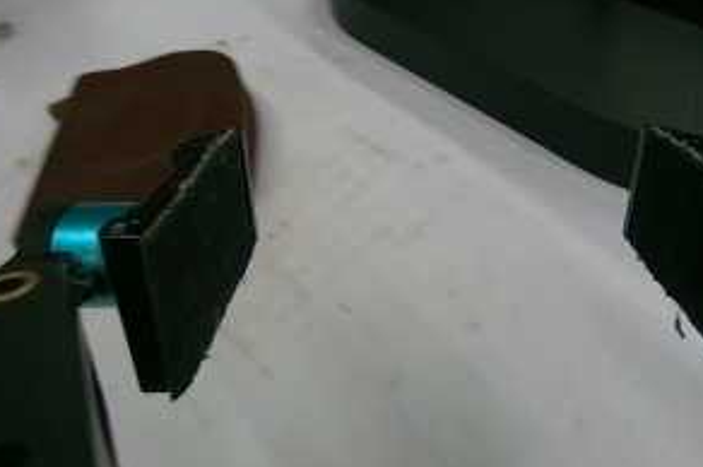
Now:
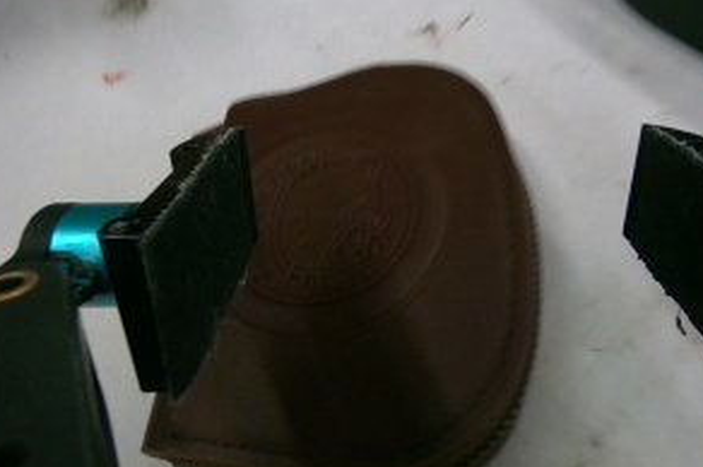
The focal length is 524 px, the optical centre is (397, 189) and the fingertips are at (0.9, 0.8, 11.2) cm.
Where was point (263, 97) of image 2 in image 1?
[102, 71]
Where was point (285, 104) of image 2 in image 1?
[119, 75]
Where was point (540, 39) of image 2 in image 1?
[289, 47]
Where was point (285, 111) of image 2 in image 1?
[116, 77]
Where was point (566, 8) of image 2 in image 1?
[308, 30]
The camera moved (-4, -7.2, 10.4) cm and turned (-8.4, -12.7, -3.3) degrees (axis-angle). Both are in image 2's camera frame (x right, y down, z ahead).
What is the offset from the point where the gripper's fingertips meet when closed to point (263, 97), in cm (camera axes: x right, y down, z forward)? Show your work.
Same point in image 1: (102, 71)
Lens distortion: small
Without the rotation = (102, 71) rotated by (8.4, 12.7, 3.3) degrees = (240, -11)
Disparity in y = -11 - 97 = -108 px
Pixels from centre = -11 - 189 = -200 px
Depth = (focal length * move down - pixels from centre * move ahead) / disparity = (524 * (-7.2) - (-200) * 10.4) / (-108) = (-3772.8 - (-2080)) / (-108) = -1692.8 / (-108) = 15.7 cm
Right of the camera = (x - centre x) * depth / focal length = (263 - 397) * 15.7 / 524 = -4.0 cm
Down from the camera = (y - centre y) * depth / focal length = (97 - 189) * 15.7 / 524 = -2.8 cm
From the fingertips = (right, down, depth) - fingertips = (-4.0, -2.8, 15.7) - (0.9, 0.8, 11.2) = (-4.9, -3.6, 4.5) cm
Would the fingertips close on that exact spot? no
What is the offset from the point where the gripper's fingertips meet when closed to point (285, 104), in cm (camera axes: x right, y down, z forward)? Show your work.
Same point in image 1: (119, 75)
Lens distortion: small
Without the rotation = (119, 75) rotated by (8.4, 12.7, 3.3) degrees = (254, -7)
Disparity in y = -7 - 104 = -111 px
Pixels from centre = -7 - 189 = -196 px
Depth = (focal length * move down - pixels from centre * move ahead) / disparity = (524 * (-7.2) - (-196) * 10.4) / (-111) = (-3772.8 - (-2038.4)) / (-111) = -1734.4 / (-111) = 15.6 cm
Right of the camera = (x - centre x) * depth / focal length = (285 - 397) * 15.6 / 524 = -3.3 cm
Down from the camera = (y - centre y) * depth / focal length = (104 - 189) * 15.6 / 524 = -2.5 cm
From the fingertips = (right, down, depth) - fingertips = (-3.3, -2.5, 15.6) - (0.9, 0.8, 11.2) = (-4.2, -3.3, 4.4) cm
Would the fingertips close on that exact spot? no
